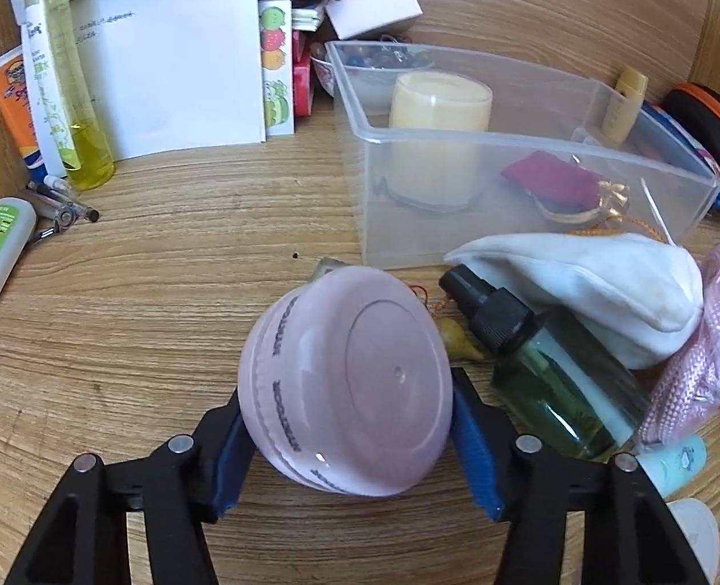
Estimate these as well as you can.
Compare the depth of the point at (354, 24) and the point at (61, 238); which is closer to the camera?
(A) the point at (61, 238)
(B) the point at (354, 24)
A
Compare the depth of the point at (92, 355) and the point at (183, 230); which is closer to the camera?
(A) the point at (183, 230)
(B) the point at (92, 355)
B
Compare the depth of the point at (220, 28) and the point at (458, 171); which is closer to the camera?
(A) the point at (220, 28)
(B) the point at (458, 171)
B
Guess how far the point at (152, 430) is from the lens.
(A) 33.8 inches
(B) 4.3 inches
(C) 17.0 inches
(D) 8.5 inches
B
